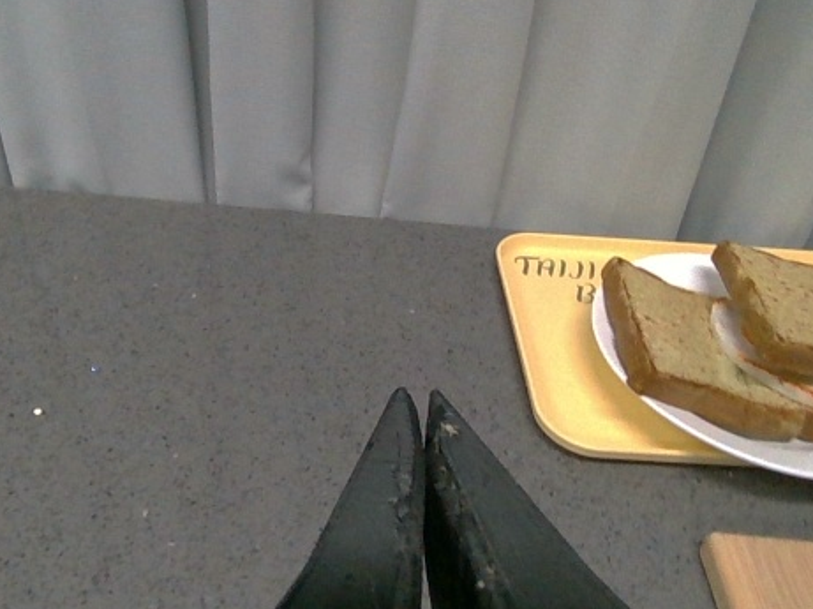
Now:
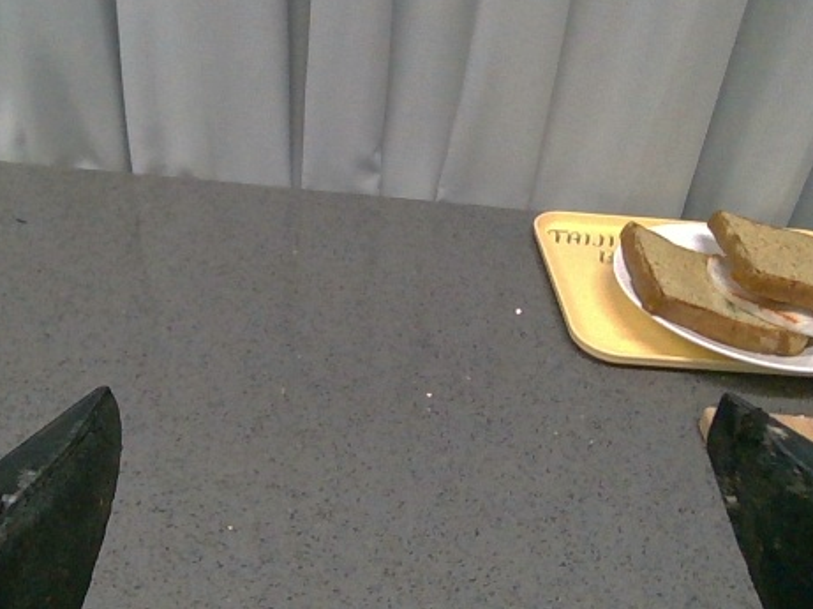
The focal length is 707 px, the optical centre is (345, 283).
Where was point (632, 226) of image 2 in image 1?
[616, 263]
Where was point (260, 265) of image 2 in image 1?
[146, 316]
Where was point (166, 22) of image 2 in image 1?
[28, 2]
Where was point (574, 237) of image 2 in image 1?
[546, 266]
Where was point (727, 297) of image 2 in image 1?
[737, 363]
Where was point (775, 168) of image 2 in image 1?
[793, 178]
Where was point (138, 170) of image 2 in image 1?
[19, 182]
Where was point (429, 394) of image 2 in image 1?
hidden
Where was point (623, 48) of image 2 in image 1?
[607, 32]
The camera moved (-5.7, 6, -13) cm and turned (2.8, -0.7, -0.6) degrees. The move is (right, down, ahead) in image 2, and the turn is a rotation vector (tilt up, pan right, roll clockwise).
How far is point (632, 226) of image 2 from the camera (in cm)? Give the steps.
In image 1: (616, 263)
Lens distortion: small
Without the rotation = (616, 263) rotated by (-2.8, 0.7, 0.6) degrees = (626, 300)
Shift in y = 300 - 226 = 74 px
Pixels from centre = 300 - 283 = 17 px
Depth = (focal length · move down - pixels from centre · move ahead) / shift = (707 · 6 - 17 · (-13)) / 74 = (4242 - (-221)) / 74 = 4463 / 74 = 60.3 cm
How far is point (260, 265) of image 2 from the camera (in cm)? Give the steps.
In image 1: (146, 316)
Lens distortion: small
Without the rotation = (146, 316) rotated by (-2.8, 0.7, 0.6) degrees = (154, 349)
Shift in x = 154 - 260 = -106 px
Pixels from centre = 154 - 345 = -191 px
Depth = (focal length · move right - pixels from centre · move ahead) / shift = (707 · (-5.7) - (-191) · (-13)) / (-106) = (-4029.9 - 2483) / (-106) = -6512.9 / (-106) = 61.4 cm
